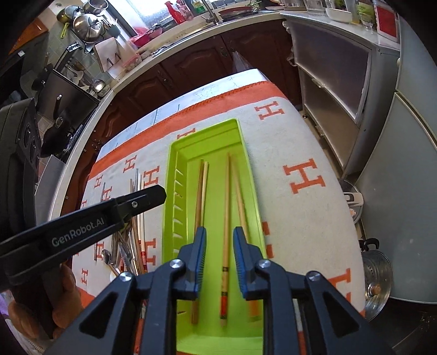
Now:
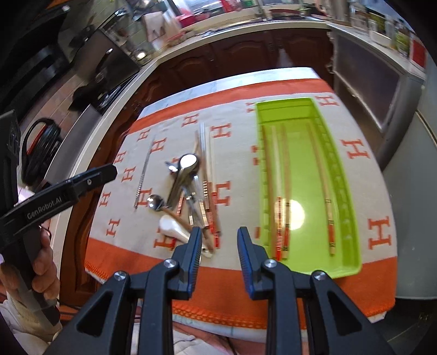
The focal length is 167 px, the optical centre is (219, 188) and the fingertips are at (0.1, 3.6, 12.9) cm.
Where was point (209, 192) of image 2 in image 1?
[139, 250]
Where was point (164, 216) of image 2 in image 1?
[112, 271]
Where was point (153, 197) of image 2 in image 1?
[103, 252]
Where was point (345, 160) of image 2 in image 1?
[286, 198]
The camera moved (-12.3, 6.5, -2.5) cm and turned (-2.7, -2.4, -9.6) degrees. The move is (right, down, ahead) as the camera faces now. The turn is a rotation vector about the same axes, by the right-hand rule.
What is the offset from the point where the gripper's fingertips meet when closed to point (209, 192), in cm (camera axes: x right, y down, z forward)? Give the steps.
In image 1: (139, 250)
Lens distortion: too large to triangulate
Depth ≈ 27.8 cm
Right of the camera ≈ -1.5 cm
Down from the camera ≈ 0.6 cm
From the fingertips = (right, down, depth) − fingertips = (-1.5, 0.6, 27.8) − (0.1, 3.6, 12.9) = (-1.6, -3.0, 14.9) cm
Between the fingers? no
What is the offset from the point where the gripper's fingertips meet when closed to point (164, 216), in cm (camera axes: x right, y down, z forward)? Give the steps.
In image 1: (112, 271)
Lens distortion: too large to triangulate
Depth ≈ 28.2 cm
Right of the camera ≈ -9.6 cm
Down from the camera ≈ 5.0 cm
From the fingertips = (right, down, depth) − fingertips = (-9.6, 5.0, 28.2) − (0.1, 3.6, 12.9) = (-9.7, 1.4, 15.3) cm
Between the fingers? no
